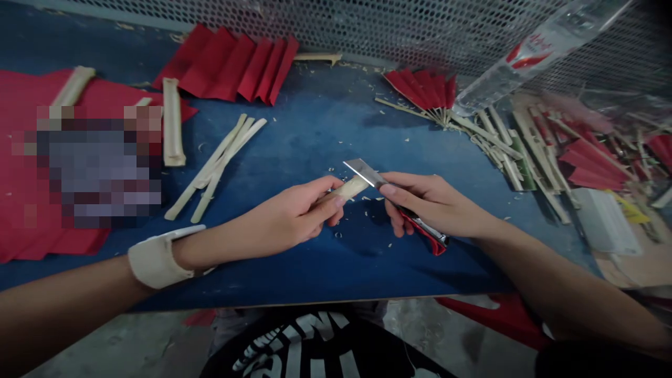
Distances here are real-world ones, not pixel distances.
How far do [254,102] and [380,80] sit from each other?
0.280 meters

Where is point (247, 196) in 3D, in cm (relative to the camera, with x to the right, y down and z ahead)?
(-11.4, 0.9, 21.9)

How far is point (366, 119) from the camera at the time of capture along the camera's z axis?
31.0 cm

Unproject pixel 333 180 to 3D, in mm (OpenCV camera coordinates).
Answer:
(0, -15, 184)

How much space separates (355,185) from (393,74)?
15.61 inches

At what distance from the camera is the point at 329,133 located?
280 millimetres

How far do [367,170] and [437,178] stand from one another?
0.245ft

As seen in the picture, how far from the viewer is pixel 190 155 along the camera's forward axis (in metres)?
0.228

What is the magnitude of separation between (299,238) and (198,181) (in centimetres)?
17.4

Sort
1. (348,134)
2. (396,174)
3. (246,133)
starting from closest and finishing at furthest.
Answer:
(396,174) → (246,133) → (348,134)

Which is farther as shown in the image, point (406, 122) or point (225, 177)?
point (406, 122)

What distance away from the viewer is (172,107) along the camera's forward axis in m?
0.242

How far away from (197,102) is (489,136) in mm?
550

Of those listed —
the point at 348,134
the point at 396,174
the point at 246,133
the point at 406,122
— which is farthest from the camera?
the point at 406,122

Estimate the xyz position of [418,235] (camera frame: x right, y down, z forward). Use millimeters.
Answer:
(126, 86, 240)

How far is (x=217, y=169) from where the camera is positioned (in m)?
0.222

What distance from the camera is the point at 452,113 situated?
35.6 cm

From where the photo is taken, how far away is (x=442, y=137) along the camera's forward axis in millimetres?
326

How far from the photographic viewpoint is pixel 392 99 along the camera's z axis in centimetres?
34.4

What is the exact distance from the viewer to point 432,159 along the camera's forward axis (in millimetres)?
299

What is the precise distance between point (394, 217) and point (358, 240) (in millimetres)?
63

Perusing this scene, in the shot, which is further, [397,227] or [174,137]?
[174,137]
